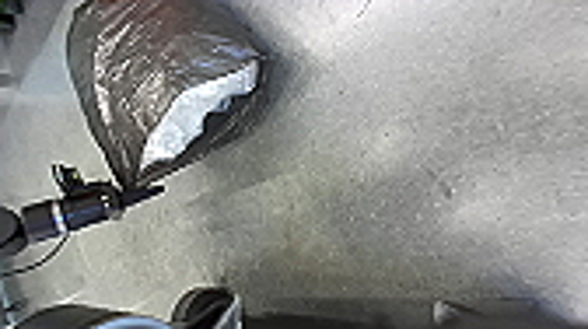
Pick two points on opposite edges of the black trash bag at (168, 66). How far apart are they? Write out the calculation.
True span ≈ 28.4 cm
Edges: (85, 108), (245, 28)
Span in pixels = √((245 - 85)² + (108 - 28)²) = 179 px
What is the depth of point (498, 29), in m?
0.348
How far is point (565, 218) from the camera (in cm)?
34.6
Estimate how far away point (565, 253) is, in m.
0.351
